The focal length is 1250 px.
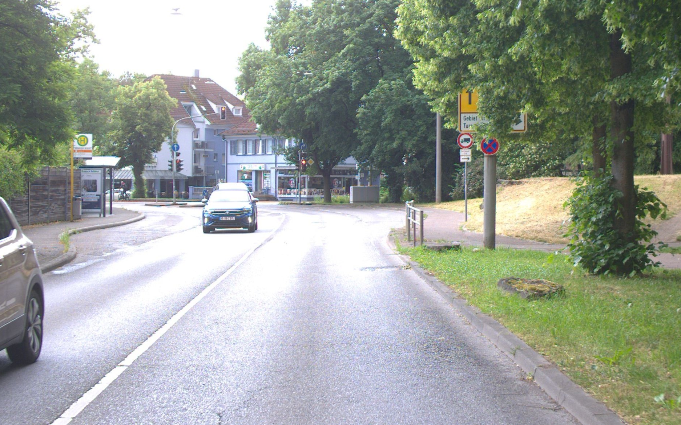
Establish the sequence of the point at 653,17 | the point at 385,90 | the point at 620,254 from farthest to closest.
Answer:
the point at 385,90, the point at 620,254, the point at 653,17

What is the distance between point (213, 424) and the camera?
7998 mm

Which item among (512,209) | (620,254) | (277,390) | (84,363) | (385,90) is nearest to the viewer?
(277,390)

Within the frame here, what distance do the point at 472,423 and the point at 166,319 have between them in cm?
695

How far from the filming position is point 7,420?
815 cm

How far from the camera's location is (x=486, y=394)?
915 cm

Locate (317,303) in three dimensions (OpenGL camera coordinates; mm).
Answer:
(-301, -1190, -16310)

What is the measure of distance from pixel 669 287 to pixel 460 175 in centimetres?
6197

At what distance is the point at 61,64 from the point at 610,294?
13687 mm

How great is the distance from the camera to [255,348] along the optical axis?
38.8ft

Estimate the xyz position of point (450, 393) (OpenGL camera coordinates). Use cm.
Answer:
(81, -133, -920)

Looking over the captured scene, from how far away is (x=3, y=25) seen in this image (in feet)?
85.9

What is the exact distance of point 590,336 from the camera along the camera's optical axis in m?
11.6

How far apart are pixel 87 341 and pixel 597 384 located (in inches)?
227

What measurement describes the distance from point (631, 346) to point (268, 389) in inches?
129

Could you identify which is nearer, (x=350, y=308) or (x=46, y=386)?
(x=46, y=386)

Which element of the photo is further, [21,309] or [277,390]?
[21,309]

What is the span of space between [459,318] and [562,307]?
1200mm

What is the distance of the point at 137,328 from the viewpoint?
13659mm

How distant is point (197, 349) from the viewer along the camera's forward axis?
1153 centimetres

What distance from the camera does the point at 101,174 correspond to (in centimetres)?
5551

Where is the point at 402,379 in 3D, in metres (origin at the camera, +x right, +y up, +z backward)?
(0.49, -1.32, -9.93)
